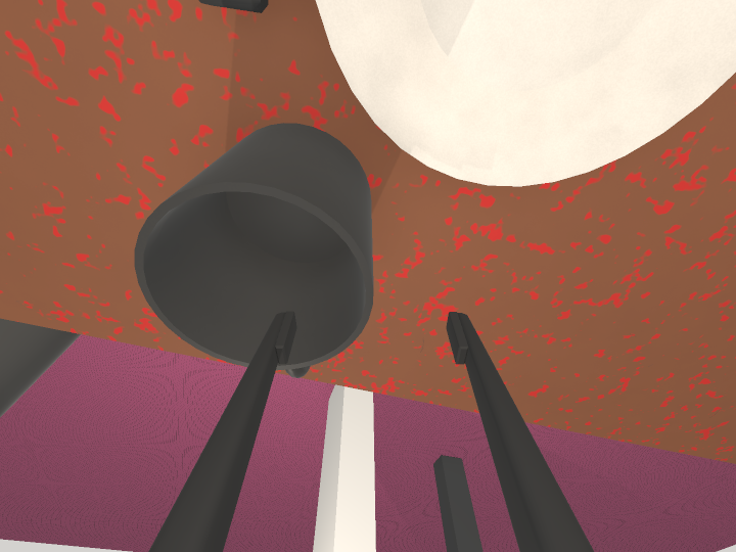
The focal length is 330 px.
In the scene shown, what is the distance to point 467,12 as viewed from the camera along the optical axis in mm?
145

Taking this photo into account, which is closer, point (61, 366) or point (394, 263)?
point (394, 263)

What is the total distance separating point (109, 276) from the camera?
0.230 m

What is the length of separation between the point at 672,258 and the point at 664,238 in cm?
1.9

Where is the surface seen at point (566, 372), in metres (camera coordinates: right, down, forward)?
(0.173, 0.084, 0.291)

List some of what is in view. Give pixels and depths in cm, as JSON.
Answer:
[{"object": "mug", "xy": [265, 248], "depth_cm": 21.3}]

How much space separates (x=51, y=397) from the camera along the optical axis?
5.848 feet

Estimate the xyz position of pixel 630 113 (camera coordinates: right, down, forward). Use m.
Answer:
(0.124, -0.077, 0.157)

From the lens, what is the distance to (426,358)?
0.917ft

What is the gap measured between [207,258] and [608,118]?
20.8 centimetres

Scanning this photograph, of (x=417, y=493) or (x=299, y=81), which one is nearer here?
(x=299, y=81)

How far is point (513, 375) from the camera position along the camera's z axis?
29.3 centimetres

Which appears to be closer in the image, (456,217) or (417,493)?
(456,217)

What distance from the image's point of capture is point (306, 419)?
6.266 feet

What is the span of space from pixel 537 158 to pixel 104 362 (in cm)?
205.4

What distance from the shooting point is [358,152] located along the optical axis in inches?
7.20

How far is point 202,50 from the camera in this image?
156mm

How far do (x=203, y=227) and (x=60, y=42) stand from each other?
0.340ft
